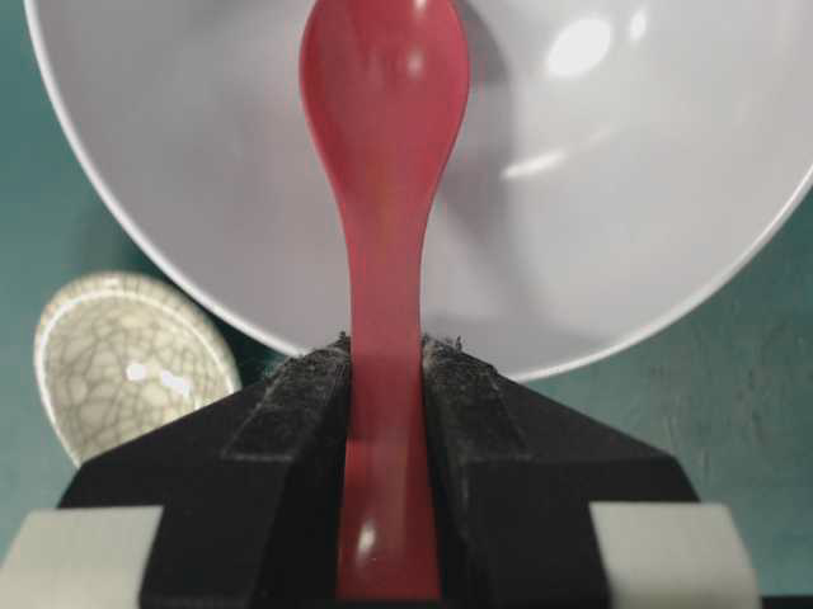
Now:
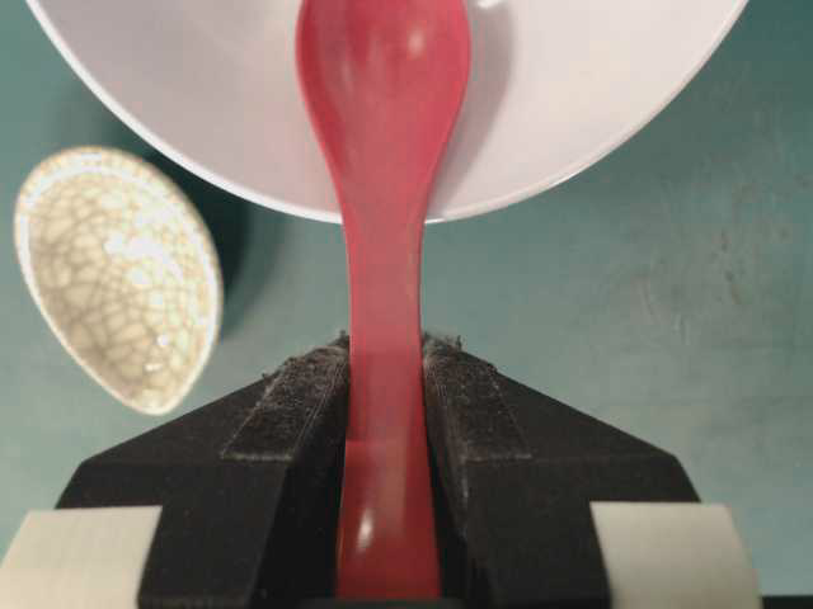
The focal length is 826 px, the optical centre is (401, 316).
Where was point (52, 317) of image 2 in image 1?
[66, 435]
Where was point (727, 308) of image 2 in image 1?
[752, 446]
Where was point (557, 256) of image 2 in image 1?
[583, 389]
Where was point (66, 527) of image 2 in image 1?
on the gripper
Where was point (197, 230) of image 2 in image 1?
[223, 359]
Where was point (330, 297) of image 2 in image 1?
hidden
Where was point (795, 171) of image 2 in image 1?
out of view
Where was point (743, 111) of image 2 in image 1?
[776, 260]
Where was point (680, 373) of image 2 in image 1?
hidden
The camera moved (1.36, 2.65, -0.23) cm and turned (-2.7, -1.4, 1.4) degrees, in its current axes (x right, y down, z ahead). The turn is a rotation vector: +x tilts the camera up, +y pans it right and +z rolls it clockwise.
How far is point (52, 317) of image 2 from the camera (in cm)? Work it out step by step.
In image 1: (66, 435)
Lens distortion: small
With the camera's turn undone = (66, 435) rotated by (2.7, 1.4, -1.4) degrees = (94, 402)
Parallax in y = 402 − 317 = 85 px
Pixels from centre = 402 − 316 = 86 px
Depth = (focal length × move down − pixels from centre × move ahead) / parallax = (826 × 2.65 − 86 × (-0.23)) / 85 = (2188.9 − (-19.78)) / 85 = 2208.68 / 85 = 26.0 cm
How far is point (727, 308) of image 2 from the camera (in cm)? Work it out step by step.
In image 1: (752, 446)
Lens distortion: small
With the camera's turn undone = (752, 446) rotated by (2.7, 1.4, -1.4) degrees = (776, 399)
Parallax in y = 399 − 308 = 91 px
Pixels from centre = 399 − 316 = 83 px
Depth = (focal length × move down − pixels from centre × move ahead) / parallax = (826 × 2.65 − 83 × (-0.23)) / 91 = (2188.9 − (-19.09)) / 91 = 2207.99 / 91 = 24.3 cm
